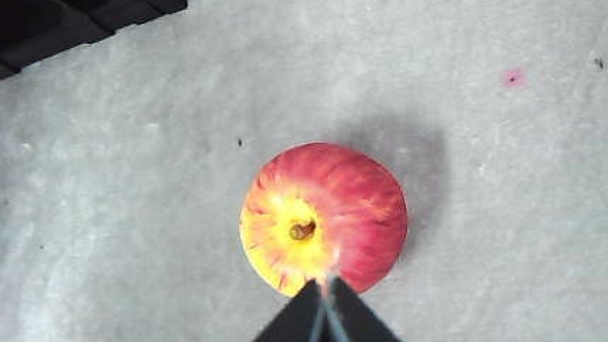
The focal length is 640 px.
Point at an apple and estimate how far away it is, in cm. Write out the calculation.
Location: (324, 215)
Endpoints: (239, 223), (405, 213)
Apparent span = √((405 − 239)² + (223 − 213)²) = 166 px
Actual span ≈ 7.5 cm
Distance from the camera = focal length × actual span / apparent span = 640 × 7.5 / 166 = 28.9 cm
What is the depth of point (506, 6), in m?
0.31
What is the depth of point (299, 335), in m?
0.10
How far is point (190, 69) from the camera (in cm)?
40.4
